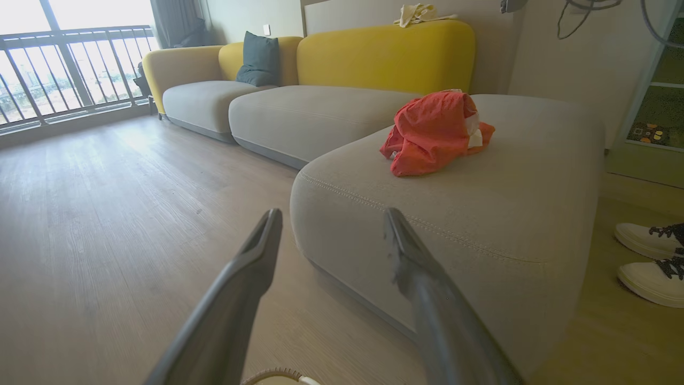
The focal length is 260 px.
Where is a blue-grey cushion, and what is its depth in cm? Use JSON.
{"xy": [259, 70], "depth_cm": 184.5}
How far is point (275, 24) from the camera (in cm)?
219.9
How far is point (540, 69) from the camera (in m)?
1.359
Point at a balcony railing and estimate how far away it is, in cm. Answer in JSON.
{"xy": [67, 67], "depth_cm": 242.5}
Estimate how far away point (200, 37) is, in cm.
281.2
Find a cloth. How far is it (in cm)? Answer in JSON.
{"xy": [440, 132], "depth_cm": 49.7}
